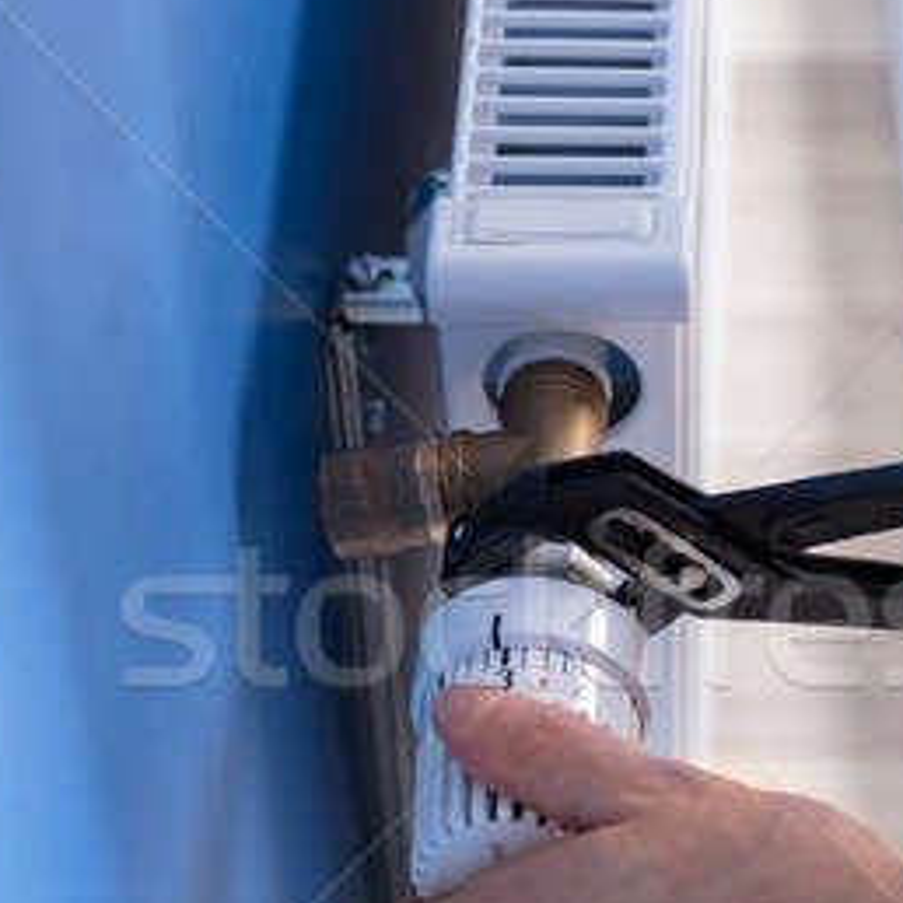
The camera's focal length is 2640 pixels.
<question>Okay, and how long is the brass pipe fitting at 460,463?</question>
<answer>Approximately 2.9 in.</answer>
